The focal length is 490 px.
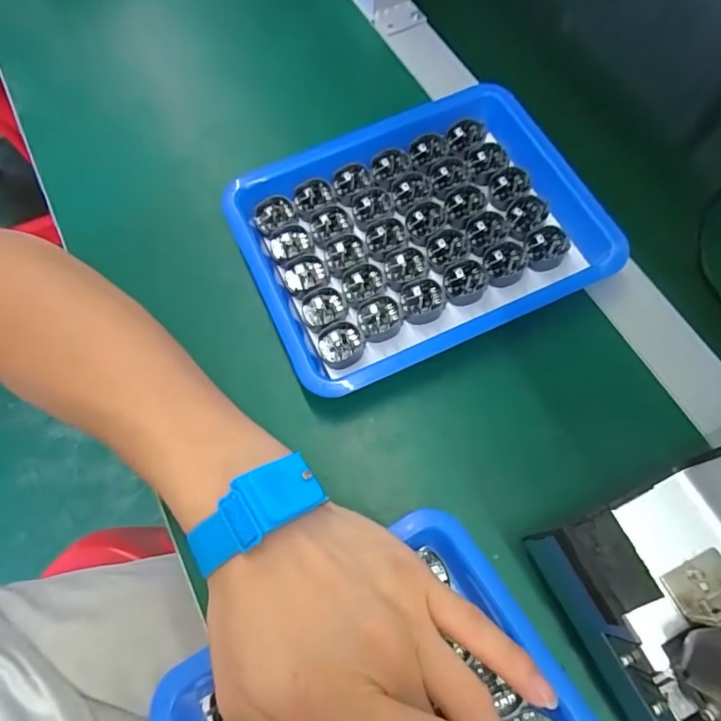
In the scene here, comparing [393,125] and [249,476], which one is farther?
[393,125]

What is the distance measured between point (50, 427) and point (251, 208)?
3.294 ft

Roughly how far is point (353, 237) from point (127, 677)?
0.34 metres

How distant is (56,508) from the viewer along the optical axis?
1.04 m

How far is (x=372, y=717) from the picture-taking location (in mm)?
161

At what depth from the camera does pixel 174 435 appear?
0.731 feet

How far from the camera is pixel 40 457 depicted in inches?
42.40

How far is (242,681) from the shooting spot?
17.1 cm

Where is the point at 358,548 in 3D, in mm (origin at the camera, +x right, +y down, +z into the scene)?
(-1, 81, 206)

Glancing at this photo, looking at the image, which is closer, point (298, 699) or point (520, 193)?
point (298, 699)

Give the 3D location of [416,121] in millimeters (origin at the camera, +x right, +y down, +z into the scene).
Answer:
(39, -166, 352)

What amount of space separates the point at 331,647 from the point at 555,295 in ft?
0.73

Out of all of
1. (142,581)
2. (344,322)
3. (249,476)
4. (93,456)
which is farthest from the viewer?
(93,456)

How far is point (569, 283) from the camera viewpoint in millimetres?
290

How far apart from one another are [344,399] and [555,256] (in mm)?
161

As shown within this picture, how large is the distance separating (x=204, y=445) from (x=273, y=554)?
0.06 meters

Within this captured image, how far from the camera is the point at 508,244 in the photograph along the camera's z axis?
12.57 inches

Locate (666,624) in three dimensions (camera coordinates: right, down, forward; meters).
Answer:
(0.111, 0.096, 0.170)

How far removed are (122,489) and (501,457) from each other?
98.2 centimetres

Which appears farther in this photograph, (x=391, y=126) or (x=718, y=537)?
(x=391, y=126)

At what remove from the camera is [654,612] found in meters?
0.17

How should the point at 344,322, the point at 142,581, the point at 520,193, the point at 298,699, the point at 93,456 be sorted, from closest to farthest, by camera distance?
the point at 298,699 → the point at 344,322 → the point at 520,193 → the point at 142,581 → the point at 93,456

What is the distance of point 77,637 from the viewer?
333 mm
